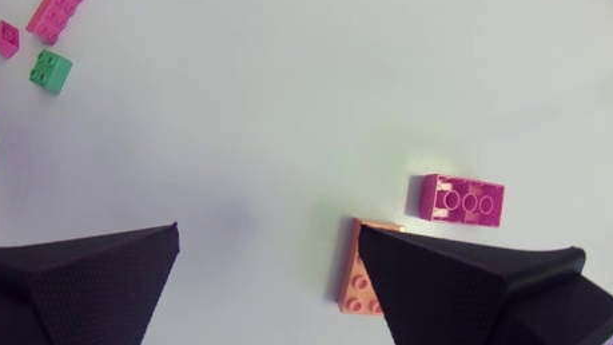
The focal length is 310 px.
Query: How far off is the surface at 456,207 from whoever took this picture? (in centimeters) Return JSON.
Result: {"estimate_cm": 19.2}
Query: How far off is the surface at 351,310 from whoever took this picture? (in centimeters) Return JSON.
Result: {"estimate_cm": 18.1}
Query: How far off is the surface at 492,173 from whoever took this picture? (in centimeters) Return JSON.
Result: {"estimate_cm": 21.5}
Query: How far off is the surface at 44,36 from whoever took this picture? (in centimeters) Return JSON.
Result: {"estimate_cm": 17.6}
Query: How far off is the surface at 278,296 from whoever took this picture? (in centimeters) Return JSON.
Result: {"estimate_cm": 20.0}
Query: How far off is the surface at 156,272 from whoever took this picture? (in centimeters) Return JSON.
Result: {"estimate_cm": 9.0}
